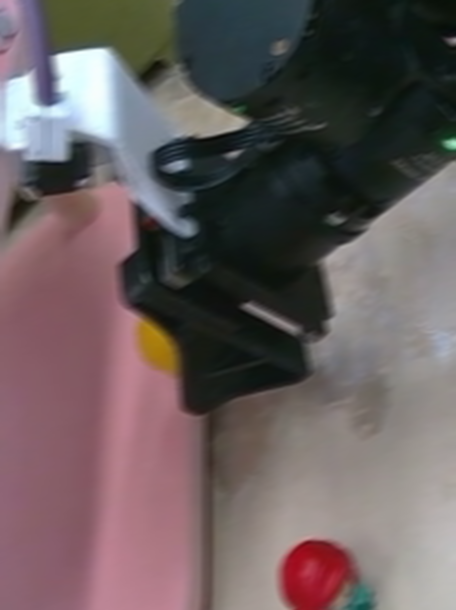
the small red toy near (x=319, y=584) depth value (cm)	35
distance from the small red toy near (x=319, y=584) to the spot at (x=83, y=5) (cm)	48
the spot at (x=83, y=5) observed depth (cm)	66
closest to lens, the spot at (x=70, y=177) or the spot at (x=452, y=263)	spot at (x=70, y=177)
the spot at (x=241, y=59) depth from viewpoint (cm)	27
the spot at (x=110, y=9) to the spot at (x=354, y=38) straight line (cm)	44
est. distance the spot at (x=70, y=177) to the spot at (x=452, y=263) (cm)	24
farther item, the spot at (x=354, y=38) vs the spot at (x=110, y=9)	spot at (x=110, y=9)
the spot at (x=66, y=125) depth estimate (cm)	32
